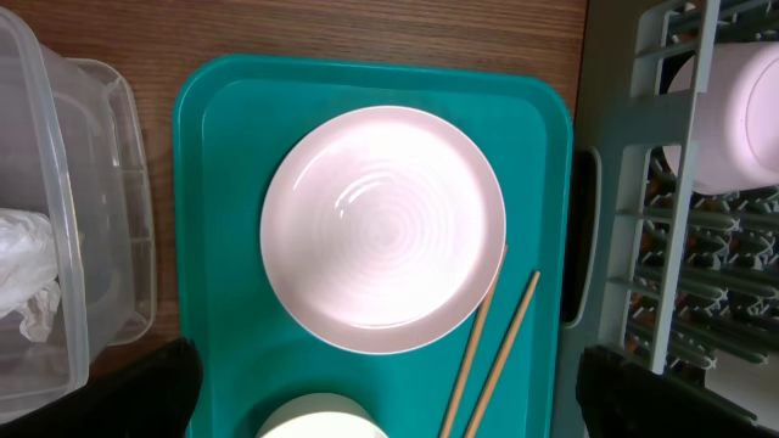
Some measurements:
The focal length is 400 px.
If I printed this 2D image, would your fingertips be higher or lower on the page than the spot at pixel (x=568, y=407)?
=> higher
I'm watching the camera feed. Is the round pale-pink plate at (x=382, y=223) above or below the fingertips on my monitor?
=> above
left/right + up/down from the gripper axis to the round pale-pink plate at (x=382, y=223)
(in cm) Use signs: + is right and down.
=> -0.6, 6.6
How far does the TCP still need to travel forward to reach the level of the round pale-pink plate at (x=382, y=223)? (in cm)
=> 20.5
